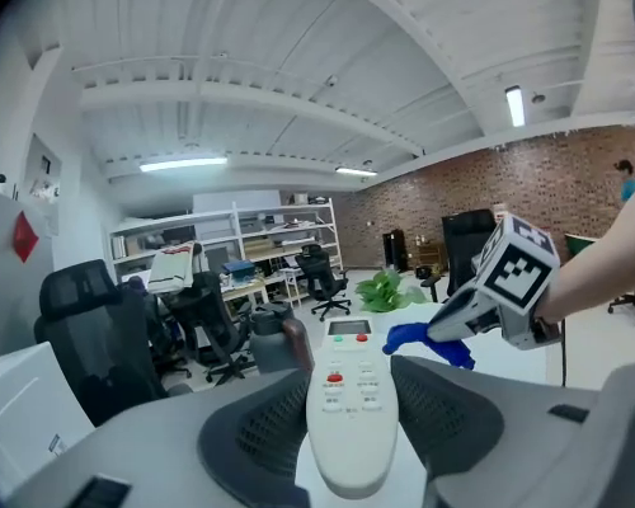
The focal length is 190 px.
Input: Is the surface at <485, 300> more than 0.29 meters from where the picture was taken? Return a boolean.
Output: False
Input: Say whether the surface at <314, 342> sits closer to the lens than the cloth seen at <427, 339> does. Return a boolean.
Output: False
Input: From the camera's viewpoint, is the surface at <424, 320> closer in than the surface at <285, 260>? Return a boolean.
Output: True
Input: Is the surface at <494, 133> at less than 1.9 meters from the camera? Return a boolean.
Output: False
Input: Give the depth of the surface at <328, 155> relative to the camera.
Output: 3.86 meters
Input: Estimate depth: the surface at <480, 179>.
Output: 2.91 meters
